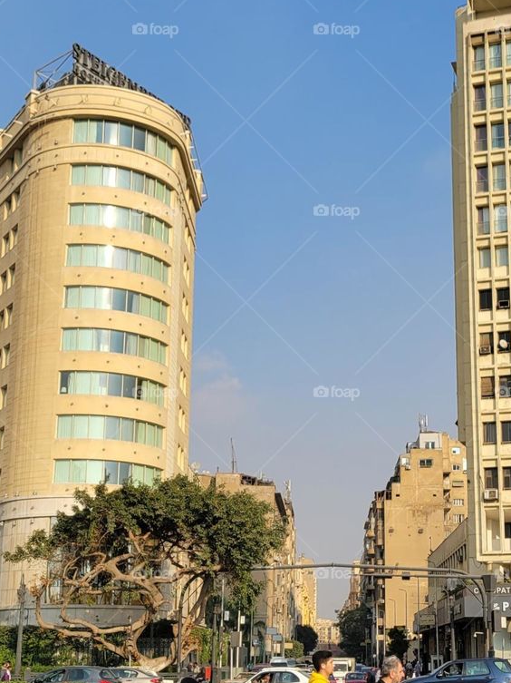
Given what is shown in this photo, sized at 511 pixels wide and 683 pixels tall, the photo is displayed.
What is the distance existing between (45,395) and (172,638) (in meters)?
14.9

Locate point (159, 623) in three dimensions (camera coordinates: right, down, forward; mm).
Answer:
(-5211, 15421, 58326)

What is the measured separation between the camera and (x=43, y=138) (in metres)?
63.6

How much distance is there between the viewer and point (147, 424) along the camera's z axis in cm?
5964

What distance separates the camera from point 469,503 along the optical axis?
61.7m

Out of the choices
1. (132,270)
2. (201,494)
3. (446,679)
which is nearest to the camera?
(446,679)

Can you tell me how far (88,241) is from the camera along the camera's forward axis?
60.6 m

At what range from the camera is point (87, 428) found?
192 ft

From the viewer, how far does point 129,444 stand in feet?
192

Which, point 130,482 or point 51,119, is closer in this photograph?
point 130,482

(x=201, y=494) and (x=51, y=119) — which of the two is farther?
(x=51, y=119)

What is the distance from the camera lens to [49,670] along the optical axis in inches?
1633

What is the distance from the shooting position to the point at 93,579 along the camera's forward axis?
51.8 meters

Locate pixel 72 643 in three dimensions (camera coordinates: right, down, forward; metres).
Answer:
(-9.14, 15.16, 53.80)

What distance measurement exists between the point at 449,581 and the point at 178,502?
31279mm

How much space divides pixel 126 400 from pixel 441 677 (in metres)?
27.3

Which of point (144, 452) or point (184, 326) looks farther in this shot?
point (184, 326)

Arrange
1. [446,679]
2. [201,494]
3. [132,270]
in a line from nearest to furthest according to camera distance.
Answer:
1. [446,679]
2. [201,494]
3. [132,270]

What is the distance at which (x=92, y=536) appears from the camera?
50.0 m

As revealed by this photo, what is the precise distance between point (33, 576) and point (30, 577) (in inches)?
6.6

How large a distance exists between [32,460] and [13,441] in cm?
239

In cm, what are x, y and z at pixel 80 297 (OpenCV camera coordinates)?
(-980, -244, 5997)

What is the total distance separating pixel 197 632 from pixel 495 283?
26401 mm
